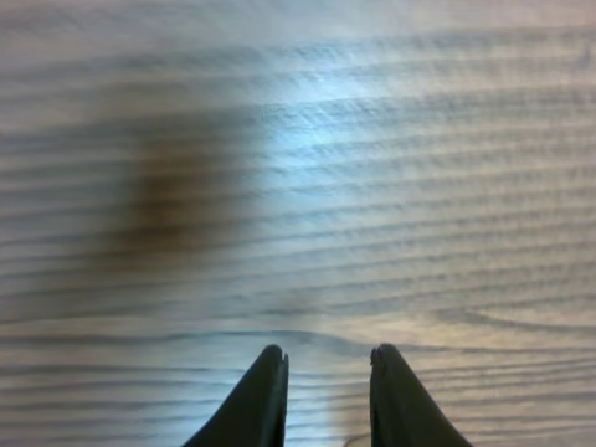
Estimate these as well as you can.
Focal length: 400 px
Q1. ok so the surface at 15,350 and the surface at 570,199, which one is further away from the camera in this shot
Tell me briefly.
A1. The surface at 570,199, I'd say.

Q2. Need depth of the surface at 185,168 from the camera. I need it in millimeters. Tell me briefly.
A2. Roughly 128 mm.

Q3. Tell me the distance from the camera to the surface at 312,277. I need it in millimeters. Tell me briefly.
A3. 139 mm, roughly.

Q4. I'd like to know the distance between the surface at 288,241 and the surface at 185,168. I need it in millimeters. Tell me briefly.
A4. They're about 40 mm apart.

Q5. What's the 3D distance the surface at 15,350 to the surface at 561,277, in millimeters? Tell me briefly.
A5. Roughly 197 mm.

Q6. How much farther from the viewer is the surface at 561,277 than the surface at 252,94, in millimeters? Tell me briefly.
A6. By about 30 mm.

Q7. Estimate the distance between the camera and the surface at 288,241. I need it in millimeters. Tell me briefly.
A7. The surface at 288,241 sits about 136 mm away.

